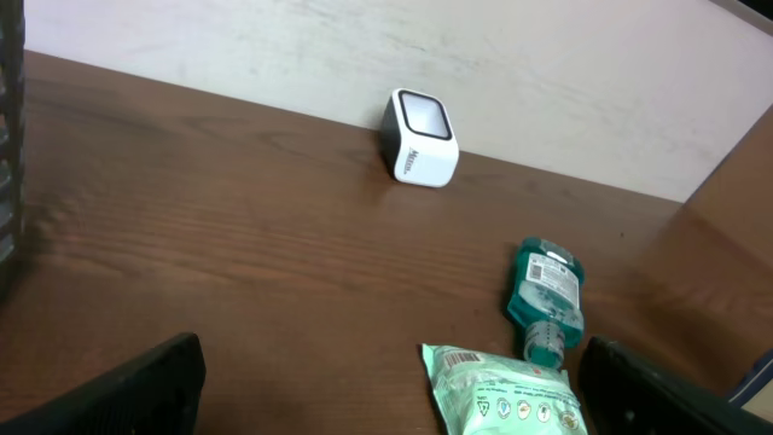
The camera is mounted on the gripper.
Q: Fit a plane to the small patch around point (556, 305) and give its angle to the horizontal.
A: 7 degrees
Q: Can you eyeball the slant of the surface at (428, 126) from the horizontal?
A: 16 degrees
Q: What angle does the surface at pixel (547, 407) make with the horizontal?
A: 23 degrees
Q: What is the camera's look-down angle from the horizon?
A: 33 degrees
